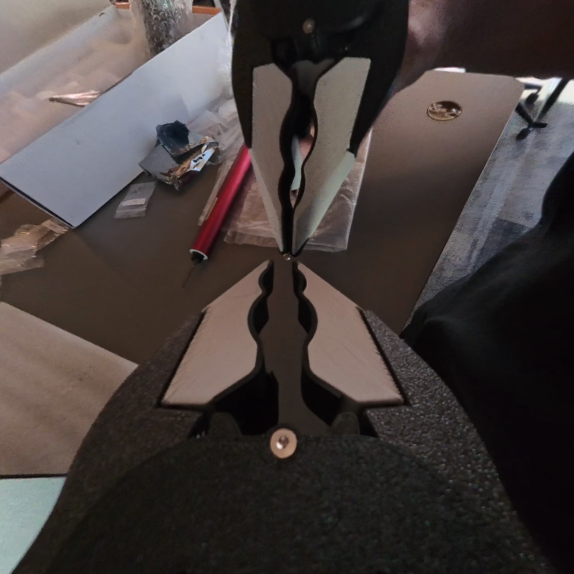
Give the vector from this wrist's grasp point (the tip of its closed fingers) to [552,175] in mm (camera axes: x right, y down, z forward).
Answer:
(1626, -668, 1320)

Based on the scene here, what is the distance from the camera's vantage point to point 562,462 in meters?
0.116

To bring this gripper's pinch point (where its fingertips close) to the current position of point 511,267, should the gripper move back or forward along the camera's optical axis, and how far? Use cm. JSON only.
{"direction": "forward", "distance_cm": 2.1}

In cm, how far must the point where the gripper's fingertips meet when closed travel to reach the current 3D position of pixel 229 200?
15.0

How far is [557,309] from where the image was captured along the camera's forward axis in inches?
5.16

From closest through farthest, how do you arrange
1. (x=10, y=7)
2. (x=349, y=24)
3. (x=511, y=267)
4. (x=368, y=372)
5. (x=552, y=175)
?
(x=368, y=372) < (x=349, y=24) < (x=511, y=267) < (x=10, y=7) < (x=552, y=175)

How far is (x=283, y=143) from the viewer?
140 mm

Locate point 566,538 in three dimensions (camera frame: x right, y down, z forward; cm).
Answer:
(12.3, 11.1, 10.6)

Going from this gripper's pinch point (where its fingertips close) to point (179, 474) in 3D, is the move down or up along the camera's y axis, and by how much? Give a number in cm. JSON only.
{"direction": "down", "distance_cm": 5.1}

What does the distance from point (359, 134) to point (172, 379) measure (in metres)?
0.136

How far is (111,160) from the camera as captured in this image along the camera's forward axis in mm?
299

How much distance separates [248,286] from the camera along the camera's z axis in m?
0.110

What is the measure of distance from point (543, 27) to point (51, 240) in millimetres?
524

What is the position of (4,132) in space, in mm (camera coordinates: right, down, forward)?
(-385, -211, 328)

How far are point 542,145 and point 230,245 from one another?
235.8cm

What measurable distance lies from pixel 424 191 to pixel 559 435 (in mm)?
206

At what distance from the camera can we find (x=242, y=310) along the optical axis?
0.312ft

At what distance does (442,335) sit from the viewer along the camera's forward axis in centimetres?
16.7

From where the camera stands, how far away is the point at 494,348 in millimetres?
149

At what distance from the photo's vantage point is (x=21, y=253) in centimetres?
30.0

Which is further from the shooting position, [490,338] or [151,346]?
[151,346]

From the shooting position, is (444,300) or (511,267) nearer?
(511,267)

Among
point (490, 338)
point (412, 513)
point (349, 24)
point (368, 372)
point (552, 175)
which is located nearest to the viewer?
point (412, 513)

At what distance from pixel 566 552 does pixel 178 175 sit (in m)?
0.403

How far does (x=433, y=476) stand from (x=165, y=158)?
15.00 inches

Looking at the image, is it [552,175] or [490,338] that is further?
[552,175]

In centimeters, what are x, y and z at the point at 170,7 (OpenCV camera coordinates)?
(-15.5, -37.3, 32.2)
